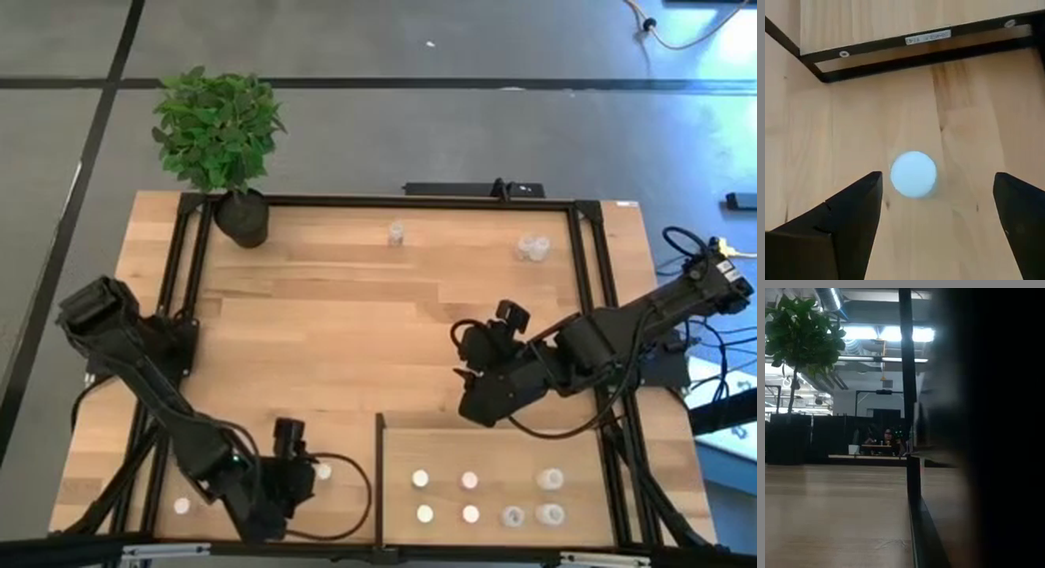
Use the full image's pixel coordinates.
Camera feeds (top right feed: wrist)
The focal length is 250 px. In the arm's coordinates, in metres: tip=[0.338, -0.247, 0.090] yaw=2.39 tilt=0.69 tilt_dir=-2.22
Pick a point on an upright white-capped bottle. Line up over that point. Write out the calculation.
Upright white-capped bottle: pixel (913, 173)
Going straight down, the gripper lands at: (939, 206)
Error right in the picture ≈ -0.014 m
Error up in the picture ≈ 0.013 m
Picture right, in the arm's axes = (cos(yaw), sin(yaw)) = (cos(2.39), sin(2.39)) = (-0.731, 0.683)
Picture up, in the arm's axes = (-sin(yaw), cos(yaw)) = (-0.683, -0.731)
Move = error right × picture right + error up × picture up = -0.014 × (-0.731, 0.683) + 0.013 × (-0.683, -0.731) = (0.001, -0.019) m
New position = tip + move = (0.338, -0.247) + (0.001, -0.019) = (0.339, -0.266) m
Distance to move = √(0.001² + (-0.019)²) = 0.019 m
Lined up already (within 0.02 m)? 0.019 < 0.02, so yes
